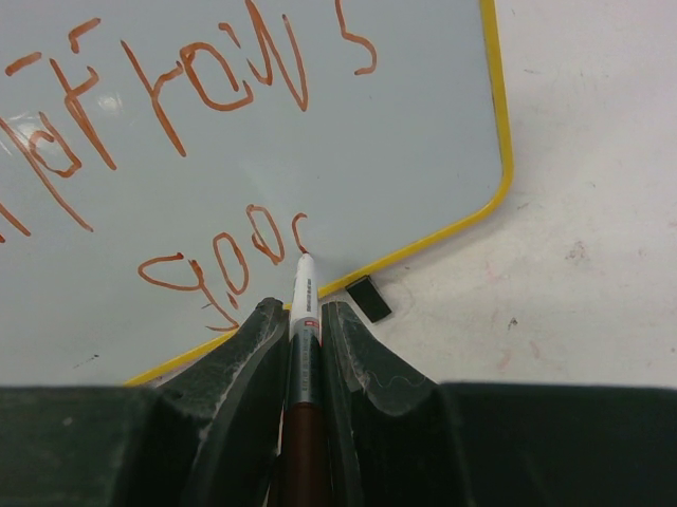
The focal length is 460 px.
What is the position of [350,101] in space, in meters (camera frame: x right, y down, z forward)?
(0.005, -0.066, 0.200)

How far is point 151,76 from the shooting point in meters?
0.170

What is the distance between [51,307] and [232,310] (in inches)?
3.45

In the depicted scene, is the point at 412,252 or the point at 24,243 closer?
the point at 24,243

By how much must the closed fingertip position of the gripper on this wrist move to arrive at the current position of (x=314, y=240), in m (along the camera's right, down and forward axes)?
(-0.001, -0.025, 0.088)

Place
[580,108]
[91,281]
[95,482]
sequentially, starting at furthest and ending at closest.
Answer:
[580,108], [91,281], [95,482]

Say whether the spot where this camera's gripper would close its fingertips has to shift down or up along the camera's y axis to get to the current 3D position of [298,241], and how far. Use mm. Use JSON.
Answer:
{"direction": "up", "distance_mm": 24}

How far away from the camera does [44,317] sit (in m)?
0.212

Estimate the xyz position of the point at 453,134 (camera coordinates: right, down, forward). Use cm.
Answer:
(5.5, -5.7, 22.3)

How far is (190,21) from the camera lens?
0.165 meters

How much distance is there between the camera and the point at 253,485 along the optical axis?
0.064 metres

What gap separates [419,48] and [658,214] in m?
0.170

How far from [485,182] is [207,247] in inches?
5.77

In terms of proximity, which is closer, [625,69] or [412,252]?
[412,252]

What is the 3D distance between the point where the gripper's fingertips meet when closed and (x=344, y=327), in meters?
0.041

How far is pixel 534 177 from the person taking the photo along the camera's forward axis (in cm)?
28.4

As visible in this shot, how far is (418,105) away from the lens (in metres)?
0.210

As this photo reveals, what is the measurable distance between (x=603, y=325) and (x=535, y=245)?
5.4 cm

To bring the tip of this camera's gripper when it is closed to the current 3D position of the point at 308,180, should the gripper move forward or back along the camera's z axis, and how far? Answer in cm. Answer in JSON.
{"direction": "forward", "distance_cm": 6.6}

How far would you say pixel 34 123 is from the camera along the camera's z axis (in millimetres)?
166

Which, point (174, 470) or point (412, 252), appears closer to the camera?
point (174, 470)

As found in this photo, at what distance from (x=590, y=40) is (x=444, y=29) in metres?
0.190

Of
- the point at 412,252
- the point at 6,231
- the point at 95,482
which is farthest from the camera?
the point at 412,252

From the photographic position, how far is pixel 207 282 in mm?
233

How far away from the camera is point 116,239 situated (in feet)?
0.667

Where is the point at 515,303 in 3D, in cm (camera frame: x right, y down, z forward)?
(9.5, 2.7, 25.2)

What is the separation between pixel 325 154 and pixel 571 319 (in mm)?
154
